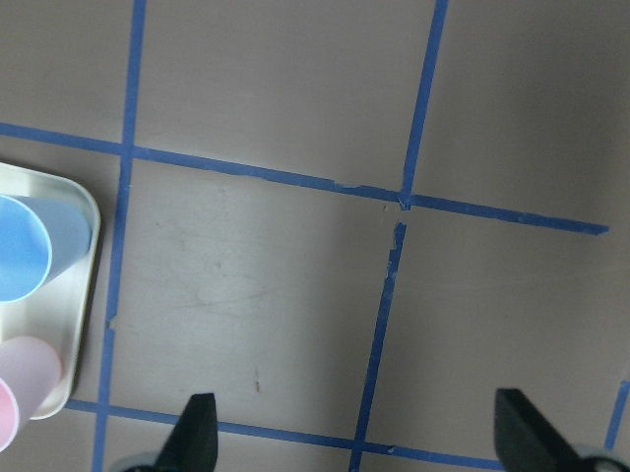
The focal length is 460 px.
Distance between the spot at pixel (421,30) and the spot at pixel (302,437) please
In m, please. About 0.375 m apart.
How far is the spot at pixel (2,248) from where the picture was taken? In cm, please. It's roughly 35.8 cm from the lens.
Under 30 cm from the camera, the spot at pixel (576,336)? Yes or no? No.
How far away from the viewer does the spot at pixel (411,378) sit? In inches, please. 16.6 in from the camera.
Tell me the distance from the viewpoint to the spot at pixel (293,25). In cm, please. About 37.3 cm from the camera.
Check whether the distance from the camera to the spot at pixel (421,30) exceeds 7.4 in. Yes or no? Yes.
